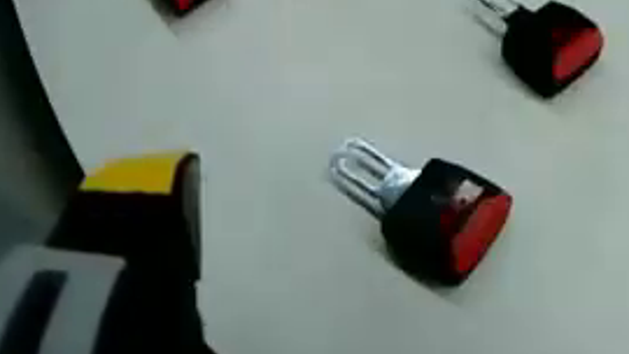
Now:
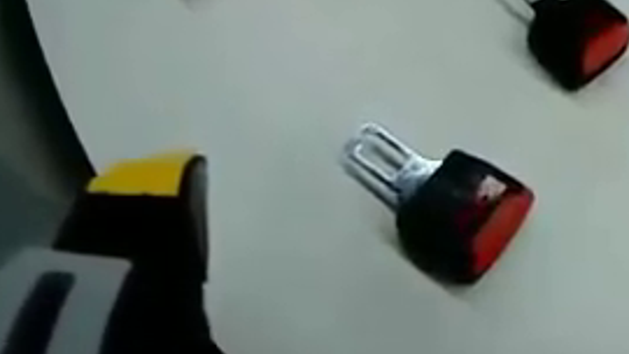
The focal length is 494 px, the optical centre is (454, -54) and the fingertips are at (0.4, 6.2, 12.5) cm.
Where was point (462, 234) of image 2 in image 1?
[443, 238]
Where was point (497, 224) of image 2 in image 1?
[476, 226]
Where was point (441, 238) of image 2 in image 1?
[424, 243]
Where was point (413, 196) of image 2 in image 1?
[395, 204]
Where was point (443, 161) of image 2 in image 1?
[423, 170]
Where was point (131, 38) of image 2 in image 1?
[126, 70]
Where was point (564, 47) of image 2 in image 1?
[537, 57]
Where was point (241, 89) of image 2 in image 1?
[231, 112]
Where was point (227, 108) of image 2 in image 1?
[220, 128]
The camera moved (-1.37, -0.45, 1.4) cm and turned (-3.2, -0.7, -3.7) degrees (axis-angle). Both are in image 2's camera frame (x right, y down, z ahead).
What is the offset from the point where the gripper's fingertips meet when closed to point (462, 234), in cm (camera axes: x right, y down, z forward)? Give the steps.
In image 1: (443, 238)
Lens distortion: noticeable, but triangulation still works here
Without the rotation = (443, 238) rotated by (3.2, 0.7, 3.7) degrees = (432, 201)
Parallax in y = 201 - 234 = -33 px
Pixels from centre = 201 - (-54) = 255 px
Depth = (focal length × move down - pixels from centre × move ahead) / parallax = (494 × (-0.45) - 255 × 1.4) / (-33) = (-222.3 - 357) / (-33) = -579.3 / (-33) = 17.6 cm
Right of the camera ≈ 0.3 cm
Down from the camera ≈ 11.7 cm
From the fingertips = (right, down, depth) - fingertips = (0.3, 11.7, 17.6) - (0.4, 6.2, 12.5) = (-0.1, 5.5, 5.1) cm
If I closed now, would that point be between the fingertips? no
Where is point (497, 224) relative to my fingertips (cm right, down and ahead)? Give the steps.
In image 1: (476, 226)
Lens distortion: too large to triangulate
Estimated depth ≈ 18.7 cm
Right of the camera ≈ 1.8 cm
Down from the camera ≈ 11.9 cm
From the fingertips = (right, down, depth) - fingertips = (1.8, 11.9, 18.7) - (0.4, 6.2, 12.5) = (1.4, 5.7, 6.2) cm
If I closed now, would that point be between the fingertips? no
